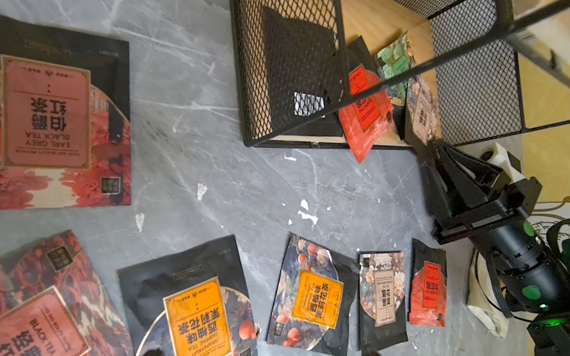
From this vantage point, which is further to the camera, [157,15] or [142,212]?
[157,15]

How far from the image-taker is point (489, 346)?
1.585ft

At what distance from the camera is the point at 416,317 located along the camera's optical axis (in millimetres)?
353

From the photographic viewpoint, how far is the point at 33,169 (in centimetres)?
14.0

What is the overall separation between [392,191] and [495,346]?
0.35 metres

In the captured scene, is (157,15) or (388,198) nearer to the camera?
(157,15)

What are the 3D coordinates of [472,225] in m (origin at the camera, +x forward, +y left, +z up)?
(0.317, -0.184, -0.045)

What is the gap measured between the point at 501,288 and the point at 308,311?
0.804 feet

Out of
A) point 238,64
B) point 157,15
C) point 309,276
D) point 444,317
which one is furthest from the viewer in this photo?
point 444,317

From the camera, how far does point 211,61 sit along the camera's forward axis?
8.56 inches

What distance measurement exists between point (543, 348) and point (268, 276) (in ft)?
0.92

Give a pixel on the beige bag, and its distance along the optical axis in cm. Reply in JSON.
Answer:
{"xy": [420, 115], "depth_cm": 37.1}

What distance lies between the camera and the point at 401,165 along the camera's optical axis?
368 millimetres

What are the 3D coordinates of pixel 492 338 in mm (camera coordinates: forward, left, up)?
(492, -322, -238)

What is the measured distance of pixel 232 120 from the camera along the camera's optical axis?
22.3 centimetres

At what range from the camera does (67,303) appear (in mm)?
142

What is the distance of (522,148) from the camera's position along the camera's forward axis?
734mm

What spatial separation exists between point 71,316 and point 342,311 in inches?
8.27
